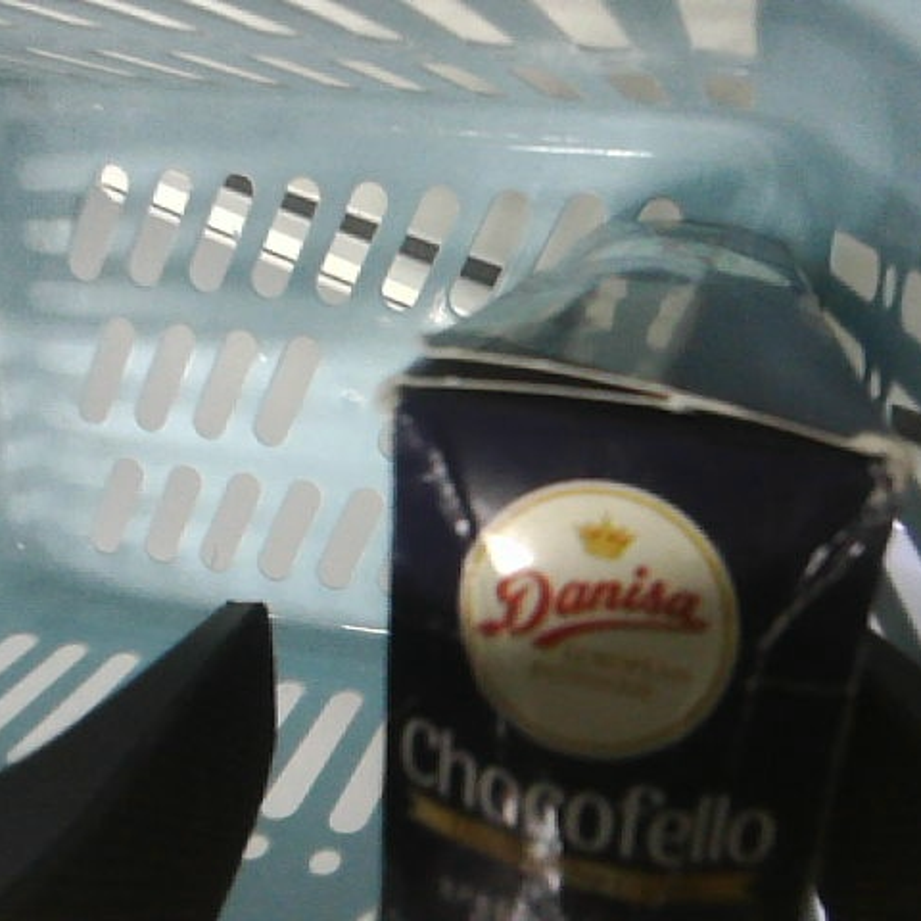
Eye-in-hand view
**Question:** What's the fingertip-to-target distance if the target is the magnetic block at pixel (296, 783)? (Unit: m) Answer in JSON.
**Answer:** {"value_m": null}

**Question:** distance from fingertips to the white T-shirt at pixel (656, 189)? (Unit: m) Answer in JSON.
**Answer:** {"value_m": null}

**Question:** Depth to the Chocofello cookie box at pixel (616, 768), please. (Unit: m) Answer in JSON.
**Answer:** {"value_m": 0.078}

